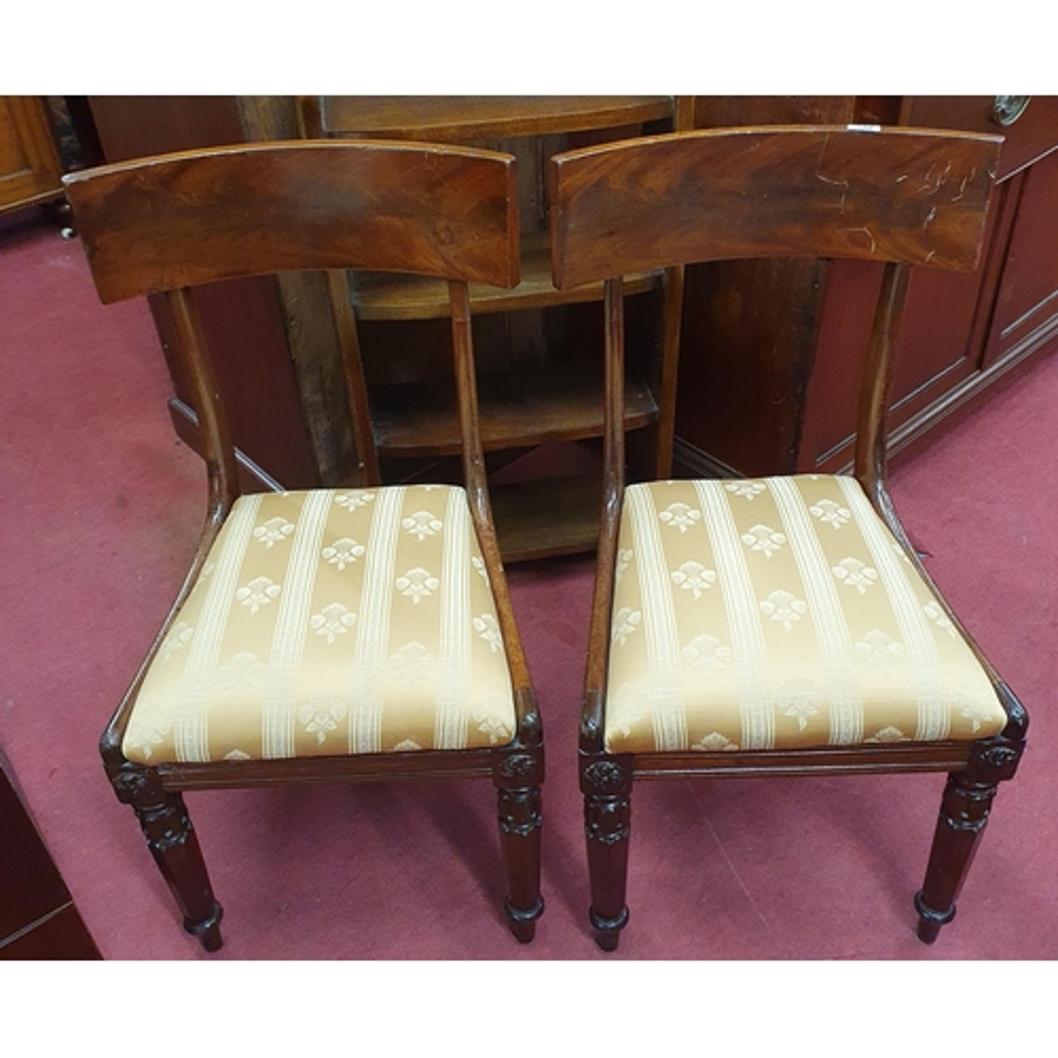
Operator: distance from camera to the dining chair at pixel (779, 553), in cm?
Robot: Around 178.7 centimeters.
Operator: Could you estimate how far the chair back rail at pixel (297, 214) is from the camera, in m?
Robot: The camera is 1.764 meters from the chair back rail at pixel (297, 214).
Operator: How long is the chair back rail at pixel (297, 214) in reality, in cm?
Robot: I'd guess 45.6 centimeters.
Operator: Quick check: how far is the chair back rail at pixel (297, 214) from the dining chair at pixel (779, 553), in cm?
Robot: roughly 63.4 centimeters
